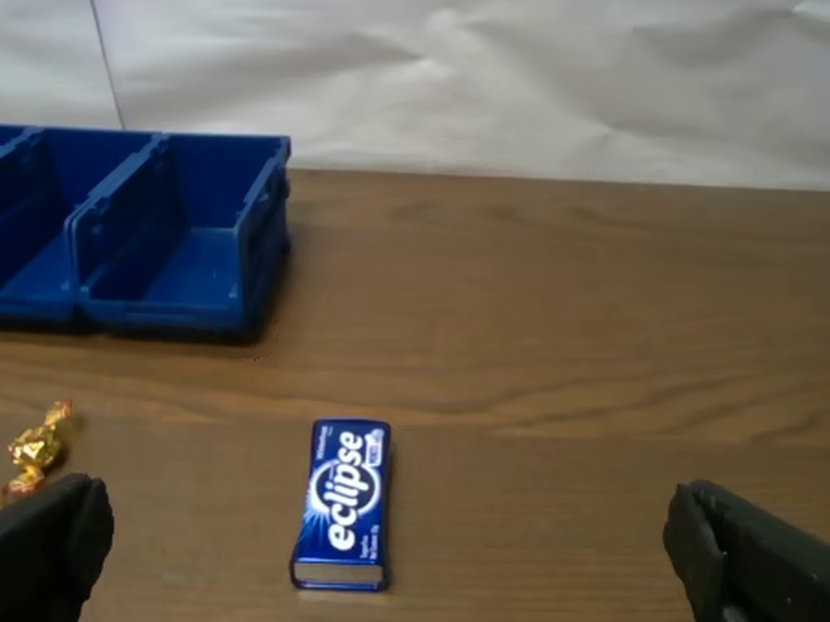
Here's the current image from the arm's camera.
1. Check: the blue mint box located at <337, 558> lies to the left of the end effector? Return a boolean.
true
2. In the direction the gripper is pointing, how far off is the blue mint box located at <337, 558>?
about 8.9 cm
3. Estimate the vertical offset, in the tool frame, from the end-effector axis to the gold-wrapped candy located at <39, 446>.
12.7 cm down
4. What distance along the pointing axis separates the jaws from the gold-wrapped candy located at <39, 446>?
about 14.4 cm
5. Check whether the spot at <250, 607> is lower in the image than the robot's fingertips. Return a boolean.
true
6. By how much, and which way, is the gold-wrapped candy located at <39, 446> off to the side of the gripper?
17.4 cm left
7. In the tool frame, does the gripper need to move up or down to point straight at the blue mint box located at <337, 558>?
down
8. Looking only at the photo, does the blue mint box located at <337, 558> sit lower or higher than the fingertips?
lower
